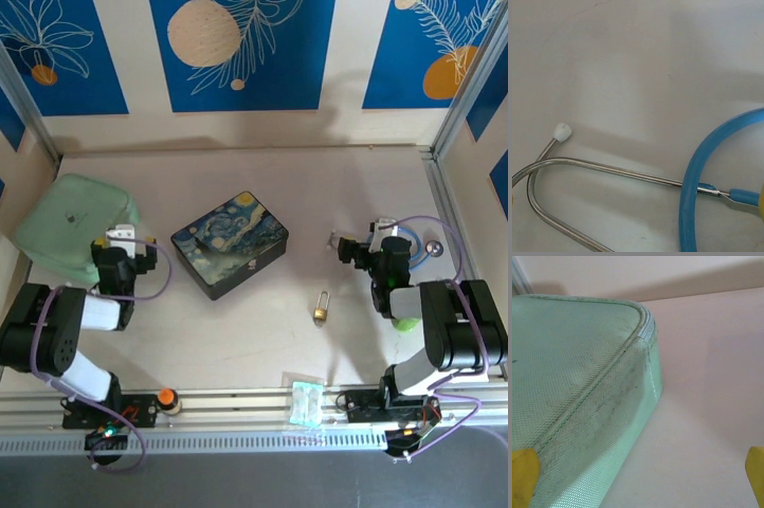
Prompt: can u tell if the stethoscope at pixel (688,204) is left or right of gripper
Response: Right

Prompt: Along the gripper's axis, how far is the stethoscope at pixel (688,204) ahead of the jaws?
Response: ~2.6 cm

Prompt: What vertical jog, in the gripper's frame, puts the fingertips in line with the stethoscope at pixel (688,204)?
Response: Down by 3.7 cm

